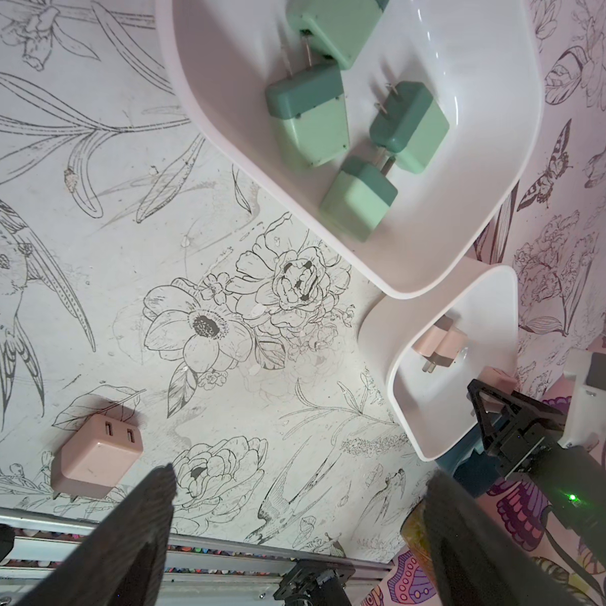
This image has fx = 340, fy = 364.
Looking at this photo, what's the depth of the teal box at [356, 203]?

The teal box at [356, 203] sits about 24.1 cm away.

Judging by the image, how wide do you think the teal plug at [410, 127] is?

roughly 5.2 cm

